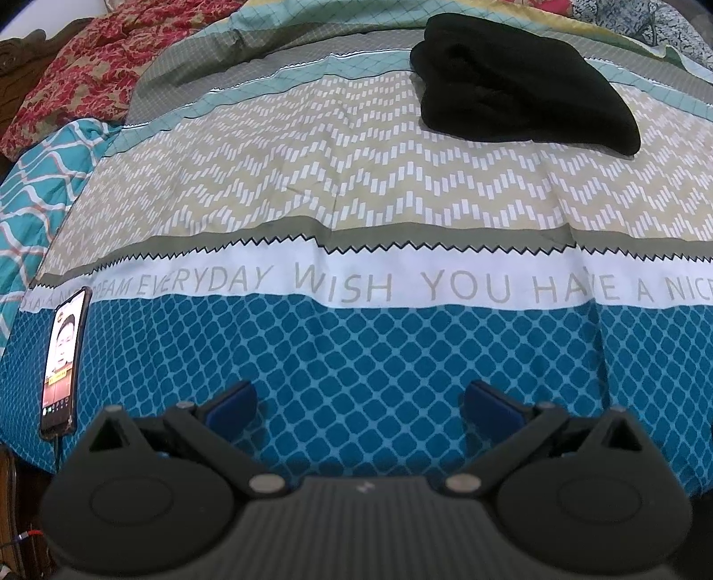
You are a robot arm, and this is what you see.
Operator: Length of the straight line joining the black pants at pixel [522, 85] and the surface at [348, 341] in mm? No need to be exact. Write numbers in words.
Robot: Two hundred sixty millimetres
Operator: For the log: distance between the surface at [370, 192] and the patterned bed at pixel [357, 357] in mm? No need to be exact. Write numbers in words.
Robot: One hundred twenty-nine millimetres
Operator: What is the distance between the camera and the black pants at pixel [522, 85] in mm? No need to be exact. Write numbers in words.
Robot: Two hundred eighteen millimetres
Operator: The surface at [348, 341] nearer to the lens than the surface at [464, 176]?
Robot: Yes
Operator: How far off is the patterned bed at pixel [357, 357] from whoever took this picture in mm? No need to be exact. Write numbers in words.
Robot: One hundred eighty-two millimetres
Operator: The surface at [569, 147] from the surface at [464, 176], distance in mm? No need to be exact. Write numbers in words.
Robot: One hundred twenty-one millimetres
